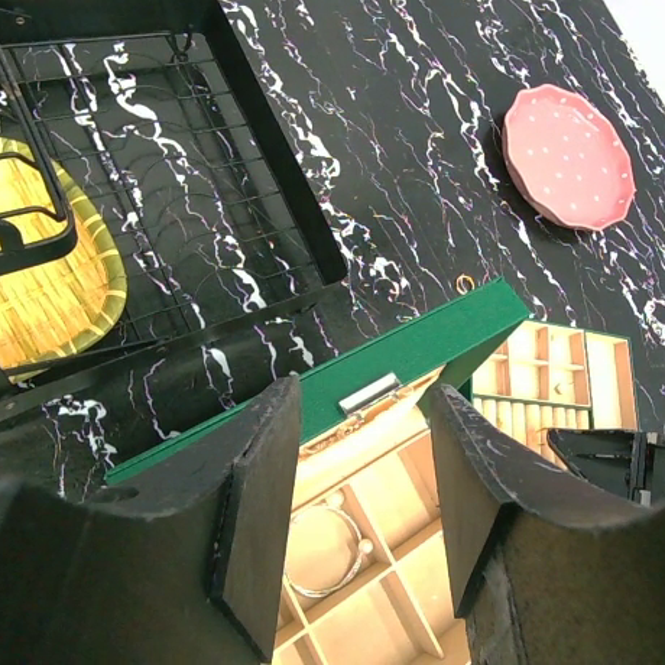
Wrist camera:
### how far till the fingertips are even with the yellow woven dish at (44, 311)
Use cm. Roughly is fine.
Close to 17 centimetres.

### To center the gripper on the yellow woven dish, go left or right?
The answer is left.

